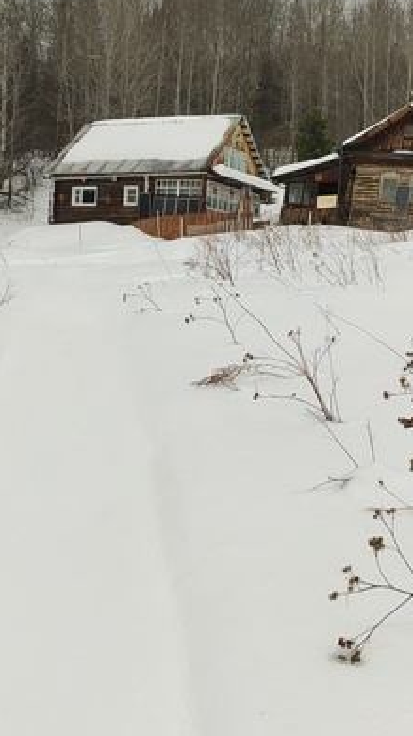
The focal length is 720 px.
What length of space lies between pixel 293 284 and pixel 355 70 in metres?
40.1

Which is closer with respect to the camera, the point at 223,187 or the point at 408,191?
the point at 408,191

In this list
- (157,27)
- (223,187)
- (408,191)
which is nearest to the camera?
(408,191)

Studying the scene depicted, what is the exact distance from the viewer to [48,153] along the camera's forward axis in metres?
39.5

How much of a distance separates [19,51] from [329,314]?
33.6 meters

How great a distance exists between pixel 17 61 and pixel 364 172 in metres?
16.6

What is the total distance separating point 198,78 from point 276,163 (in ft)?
22.6

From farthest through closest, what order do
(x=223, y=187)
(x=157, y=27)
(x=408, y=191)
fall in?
(x=157, y=27) > (x=223, y=187) > (x=408, y=191)

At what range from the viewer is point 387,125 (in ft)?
85.6

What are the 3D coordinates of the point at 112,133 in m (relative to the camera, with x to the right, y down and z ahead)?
(-4.09, -10.22, 31.44)

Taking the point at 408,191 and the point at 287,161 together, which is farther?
the point at 287,161

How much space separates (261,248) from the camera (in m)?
11.1

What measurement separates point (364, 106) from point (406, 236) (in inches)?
1277

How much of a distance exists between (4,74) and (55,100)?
433 inches

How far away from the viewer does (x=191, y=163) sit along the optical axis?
29.5m

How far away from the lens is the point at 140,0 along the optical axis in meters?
38.7

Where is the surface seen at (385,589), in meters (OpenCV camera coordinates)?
(0.48, 0.59, 1.93)

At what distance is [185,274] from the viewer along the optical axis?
11.2 metres

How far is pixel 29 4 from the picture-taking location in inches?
1572

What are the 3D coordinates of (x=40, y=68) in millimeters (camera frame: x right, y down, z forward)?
(-9142, -16515, 40015)

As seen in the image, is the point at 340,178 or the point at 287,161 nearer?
the point at 340,178

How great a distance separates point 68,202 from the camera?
31.4 m

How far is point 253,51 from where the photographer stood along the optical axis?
44.7 meters
